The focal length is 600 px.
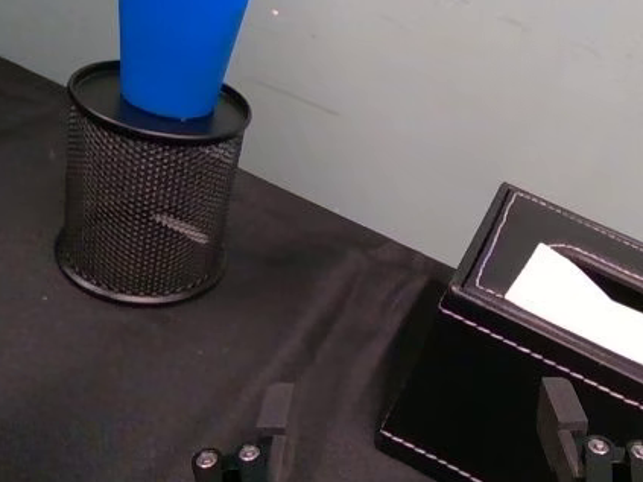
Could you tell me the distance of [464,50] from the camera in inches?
25.12

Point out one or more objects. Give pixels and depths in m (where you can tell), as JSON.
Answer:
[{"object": "blue cup", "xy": [186, 8], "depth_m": 0.247}, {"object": "black wire-mesh pen holder", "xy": [151, 195]}]

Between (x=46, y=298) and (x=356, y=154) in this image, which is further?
(x=356, y=154)

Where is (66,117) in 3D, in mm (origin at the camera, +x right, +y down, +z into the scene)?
(-184, -90, 444)

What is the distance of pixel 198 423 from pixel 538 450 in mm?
142

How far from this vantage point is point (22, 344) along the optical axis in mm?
276

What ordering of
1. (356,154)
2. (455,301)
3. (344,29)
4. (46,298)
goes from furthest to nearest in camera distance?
(356,154)
(344,29)
(46,298)
(455,301)

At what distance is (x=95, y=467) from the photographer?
0.776 feet

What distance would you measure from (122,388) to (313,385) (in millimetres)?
87

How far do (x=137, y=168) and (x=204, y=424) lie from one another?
0.375 feet

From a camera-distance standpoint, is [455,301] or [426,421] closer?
[455,301]

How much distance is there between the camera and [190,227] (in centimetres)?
29.7

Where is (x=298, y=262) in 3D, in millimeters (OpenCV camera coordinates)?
(-14, 13, 379)

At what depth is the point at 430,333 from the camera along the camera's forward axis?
9.38 inches

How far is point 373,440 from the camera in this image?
28.0 centimetres

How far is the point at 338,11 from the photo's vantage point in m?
0.673

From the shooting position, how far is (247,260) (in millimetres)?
367

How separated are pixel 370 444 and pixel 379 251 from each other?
163 mm
